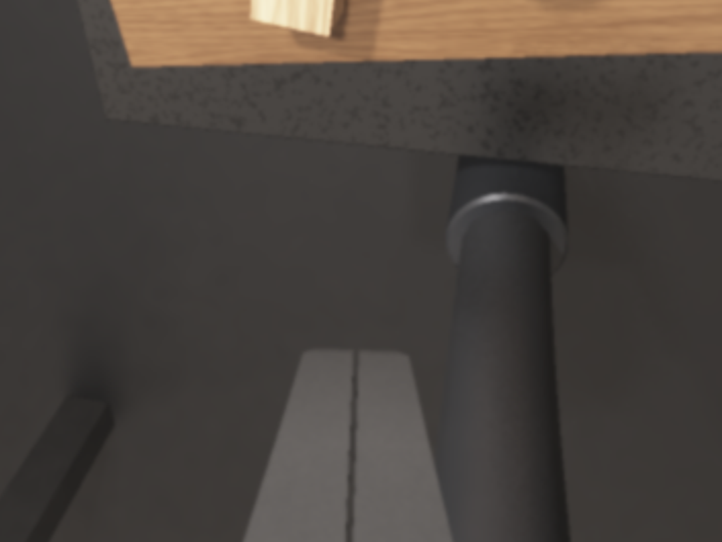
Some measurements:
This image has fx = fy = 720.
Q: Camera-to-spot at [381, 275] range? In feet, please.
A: 5.1 feet
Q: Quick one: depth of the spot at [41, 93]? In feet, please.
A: 4.6 feet
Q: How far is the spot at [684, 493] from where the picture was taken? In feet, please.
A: 6.0 feet
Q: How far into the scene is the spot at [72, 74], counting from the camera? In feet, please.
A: 4.5 feet
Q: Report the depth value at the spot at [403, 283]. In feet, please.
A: 5.1 feet
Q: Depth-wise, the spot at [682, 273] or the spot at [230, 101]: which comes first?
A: The spot at [230, 101]
